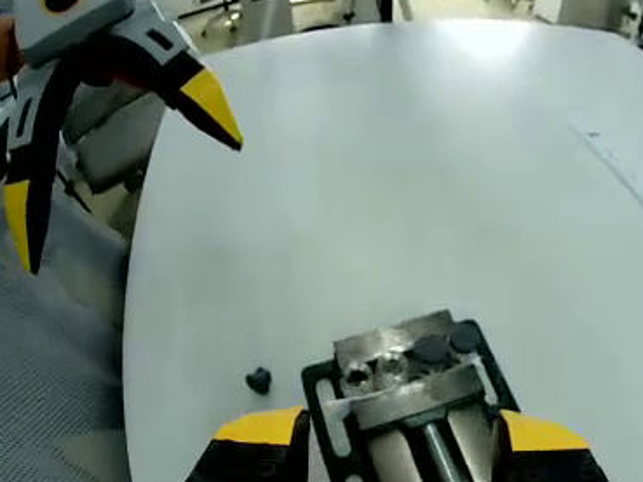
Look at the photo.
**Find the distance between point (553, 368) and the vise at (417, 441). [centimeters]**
That's roughly 13 cm.

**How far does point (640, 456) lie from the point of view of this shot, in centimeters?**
The camera is 16 cm from point (640, 456).

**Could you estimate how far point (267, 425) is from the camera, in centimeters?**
It's about 10 cm away.

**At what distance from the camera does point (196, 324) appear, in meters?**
Roughly 0.30 m from the viewpoint.

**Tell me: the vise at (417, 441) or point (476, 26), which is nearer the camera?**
The vise at (417, 441), by the look of it.

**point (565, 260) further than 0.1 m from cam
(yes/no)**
Yes.

